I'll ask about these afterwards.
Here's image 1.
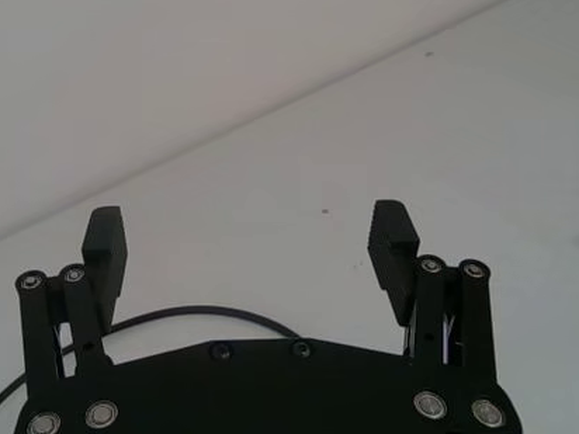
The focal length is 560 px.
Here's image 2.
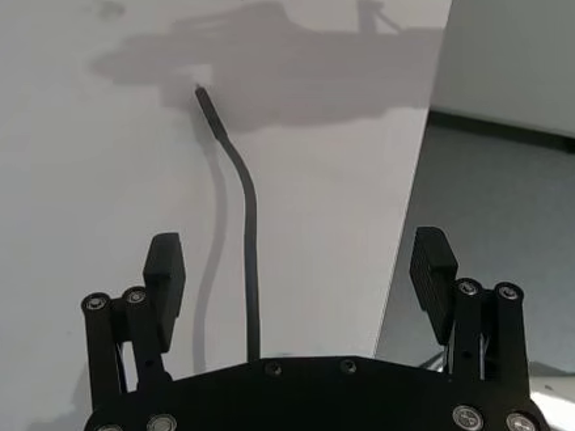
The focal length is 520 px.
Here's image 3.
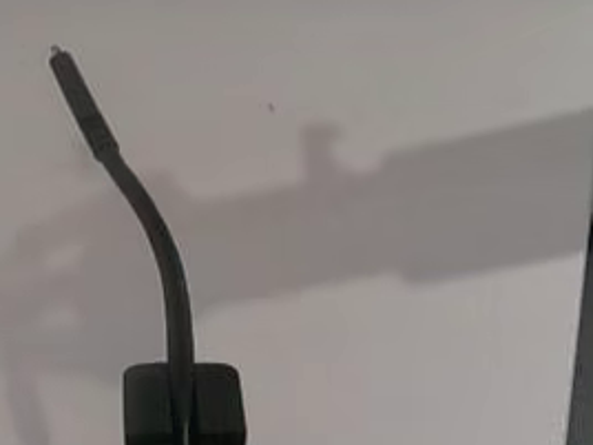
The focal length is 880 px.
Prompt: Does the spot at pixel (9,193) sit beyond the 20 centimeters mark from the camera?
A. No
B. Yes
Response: B

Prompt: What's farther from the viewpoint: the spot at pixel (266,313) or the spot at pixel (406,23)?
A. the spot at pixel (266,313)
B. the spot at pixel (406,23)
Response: B

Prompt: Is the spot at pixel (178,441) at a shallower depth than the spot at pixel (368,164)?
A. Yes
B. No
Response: A

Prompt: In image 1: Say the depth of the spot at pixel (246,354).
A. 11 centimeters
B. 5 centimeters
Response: A

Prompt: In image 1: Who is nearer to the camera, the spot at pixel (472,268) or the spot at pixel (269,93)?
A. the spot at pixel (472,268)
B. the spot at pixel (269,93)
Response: A

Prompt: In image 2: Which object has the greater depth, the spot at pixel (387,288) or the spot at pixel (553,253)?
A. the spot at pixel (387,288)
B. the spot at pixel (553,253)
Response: B

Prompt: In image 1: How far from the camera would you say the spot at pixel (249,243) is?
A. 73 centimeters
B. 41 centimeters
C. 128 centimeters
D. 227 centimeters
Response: B

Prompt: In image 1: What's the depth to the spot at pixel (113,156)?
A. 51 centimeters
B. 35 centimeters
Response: A

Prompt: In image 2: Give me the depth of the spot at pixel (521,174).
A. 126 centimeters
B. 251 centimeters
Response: A

